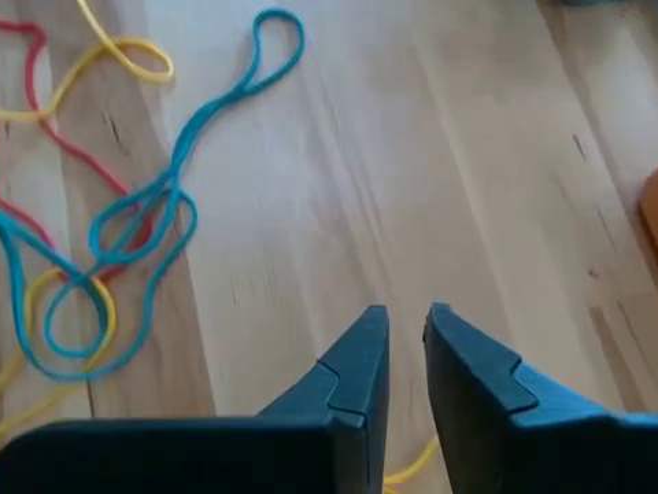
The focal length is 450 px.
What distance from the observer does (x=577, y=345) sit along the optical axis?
0.20m

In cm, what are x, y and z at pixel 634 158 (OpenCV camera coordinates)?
(17.3, -5.0, 23.5)

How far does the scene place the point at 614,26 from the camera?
261 mm

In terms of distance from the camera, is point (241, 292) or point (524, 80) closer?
point (241, 292)

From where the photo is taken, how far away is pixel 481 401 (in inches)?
2.55

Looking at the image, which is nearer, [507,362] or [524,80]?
[507,362]

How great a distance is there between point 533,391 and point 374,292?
13.7cm

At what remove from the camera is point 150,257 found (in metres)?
0.19

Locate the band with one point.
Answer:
(406, 471)

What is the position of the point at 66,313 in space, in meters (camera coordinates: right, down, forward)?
(-0.102, 0.026, 0.183)

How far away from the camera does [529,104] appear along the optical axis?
0.778ft

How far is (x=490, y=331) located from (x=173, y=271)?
142mm

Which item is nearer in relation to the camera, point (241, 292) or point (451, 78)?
point (241, 292)

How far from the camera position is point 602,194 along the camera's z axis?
8.92 inches

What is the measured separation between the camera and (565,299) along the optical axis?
0.680ft

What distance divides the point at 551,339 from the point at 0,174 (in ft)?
0.83

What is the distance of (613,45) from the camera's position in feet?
0.84

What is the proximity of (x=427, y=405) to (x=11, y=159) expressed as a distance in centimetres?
20.4
